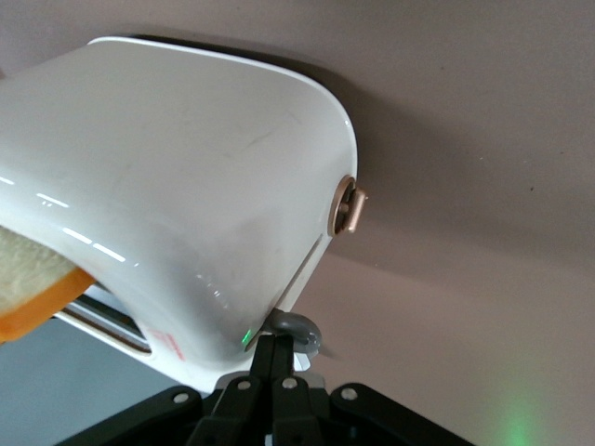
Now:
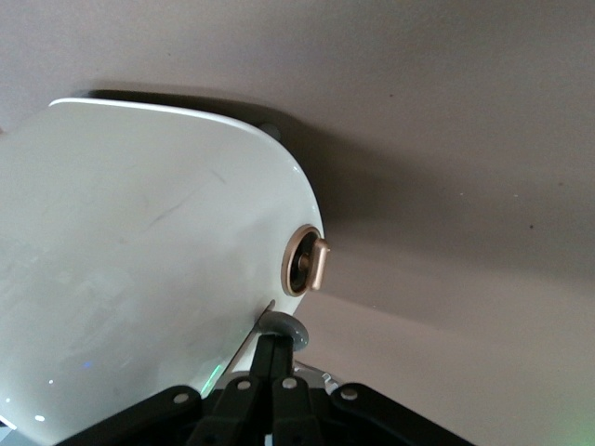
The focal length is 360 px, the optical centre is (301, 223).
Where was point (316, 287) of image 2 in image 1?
[352, 230]
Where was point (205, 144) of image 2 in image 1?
[277, 90]
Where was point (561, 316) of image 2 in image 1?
[538, 268]
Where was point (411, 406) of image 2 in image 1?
[386, 366]
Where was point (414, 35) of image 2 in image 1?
[474, 19]
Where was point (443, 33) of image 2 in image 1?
[499, 20]
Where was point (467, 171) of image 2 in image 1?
[490, 138]
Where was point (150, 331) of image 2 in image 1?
[254, 230]
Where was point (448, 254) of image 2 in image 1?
[457, 212]
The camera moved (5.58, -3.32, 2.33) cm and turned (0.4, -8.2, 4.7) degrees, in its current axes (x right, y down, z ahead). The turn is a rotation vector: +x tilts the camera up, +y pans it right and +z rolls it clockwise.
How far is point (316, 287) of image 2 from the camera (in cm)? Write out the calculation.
Match in image 1: (352, 230)
Lens distortion: small
Without the rotation = (352, 230) rotated by (-0.4, 8.2, -4.7) degrees = (406, 226)
Shift in x = 406 - 316 = 90 px
Pixels from centre = 406 - 301 = 105 px
Depth = (focal length * move right - pixels from centre * move ahead) / shift = (360 * 5.58 - 105 * 2.33) / 90 = (2008.8 - 244.65) / 90 = 1764.15 / 90 = 19.6 cm
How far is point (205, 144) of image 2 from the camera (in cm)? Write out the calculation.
Match in image 1: (277, 90)
Lens distortion: small
Without the rotation = (277, 90) rotated by (-0.4, 8.2, -4.7) degrees = (318, 93)
Shift in x = 318 - 205 = 113 px
Pixels from centre = 318 - 301 = 17 px
Depth = (focal length * move right - pixels from centre * move ahead) / shift = (360 * 5.58 - 17 * 2.33) / 113 = (2008.8 - 39.61) / 113 = 1969.19 / 113 = 17.4 cm
